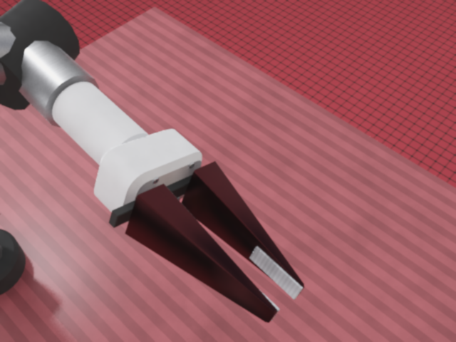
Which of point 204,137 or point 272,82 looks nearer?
point 204,137

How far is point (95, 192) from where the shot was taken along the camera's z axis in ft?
1.085

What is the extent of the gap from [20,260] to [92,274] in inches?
3.45

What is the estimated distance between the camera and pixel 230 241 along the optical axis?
1.093 feet

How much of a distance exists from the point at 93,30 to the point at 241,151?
1886 millimetres

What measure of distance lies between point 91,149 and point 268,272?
0.149m

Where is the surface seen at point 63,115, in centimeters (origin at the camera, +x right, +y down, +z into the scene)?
(-12.0, -4.1, 35.5)

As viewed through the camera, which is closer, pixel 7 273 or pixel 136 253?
pixel 7 273

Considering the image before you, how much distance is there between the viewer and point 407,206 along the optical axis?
669 millimetres

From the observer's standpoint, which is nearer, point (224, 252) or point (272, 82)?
point (224, 252)

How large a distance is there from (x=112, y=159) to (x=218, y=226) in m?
0.085

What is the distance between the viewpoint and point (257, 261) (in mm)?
320

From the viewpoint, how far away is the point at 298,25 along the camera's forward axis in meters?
2.404

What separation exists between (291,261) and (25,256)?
1.104ft

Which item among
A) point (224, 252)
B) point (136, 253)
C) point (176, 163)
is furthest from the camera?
point (136, 253)

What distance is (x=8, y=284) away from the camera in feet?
1.907

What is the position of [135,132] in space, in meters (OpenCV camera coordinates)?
(-0.064, -0.027, 0.341)

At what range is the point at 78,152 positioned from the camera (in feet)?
2.367

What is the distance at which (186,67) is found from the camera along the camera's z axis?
83.8cm

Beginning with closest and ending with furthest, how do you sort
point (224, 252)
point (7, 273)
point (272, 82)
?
point (224, 252) → point (7, 273) → point (272, 82)

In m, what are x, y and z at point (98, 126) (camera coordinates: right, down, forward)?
(-0.090, -0.031, 0.342)

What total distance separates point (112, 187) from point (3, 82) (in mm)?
141

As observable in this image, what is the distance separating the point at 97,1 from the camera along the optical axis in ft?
8.223
